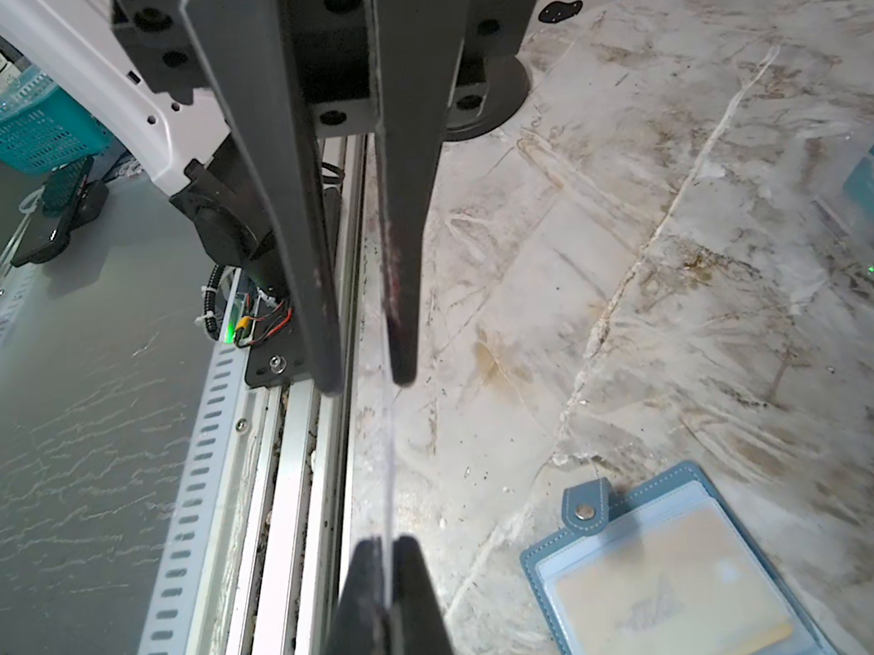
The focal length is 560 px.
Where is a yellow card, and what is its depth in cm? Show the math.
Position in the image: (672, 609)
Endpoints: (581, 648), (757, 565)
Apparent span = √((757 − 581)² + (648 − 565)²) = 195 px
Actual span ≈ 8.7 cm
Distance = focal length × actual span / apparent span = 560 × 8.7 / 195 = 25.0 cm
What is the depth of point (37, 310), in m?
0.679
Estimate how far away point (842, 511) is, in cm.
25.8
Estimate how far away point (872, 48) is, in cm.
40.5
